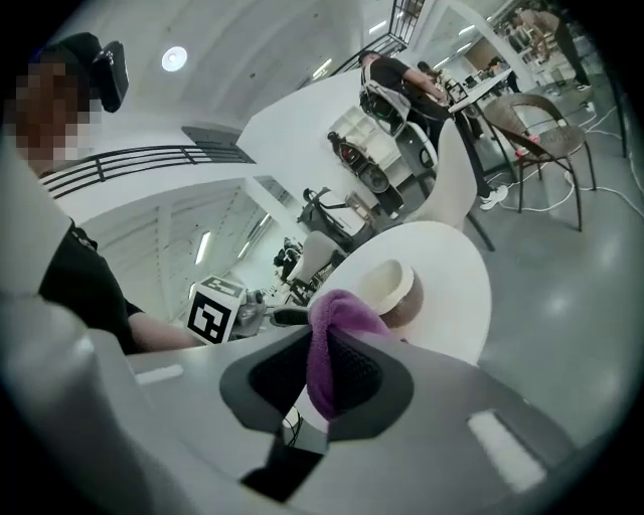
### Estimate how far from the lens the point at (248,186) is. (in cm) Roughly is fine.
Approximately 271 cm

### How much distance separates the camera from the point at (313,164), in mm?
Approximately 3067 mm

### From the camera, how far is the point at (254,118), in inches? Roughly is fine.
Approximately 111 in

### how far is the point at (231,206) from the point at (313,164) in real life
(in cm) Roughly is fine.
Approximately 234 cm

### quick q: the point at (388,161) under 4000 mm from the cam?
Yep

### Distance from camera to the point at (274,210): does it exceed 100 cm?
Yep

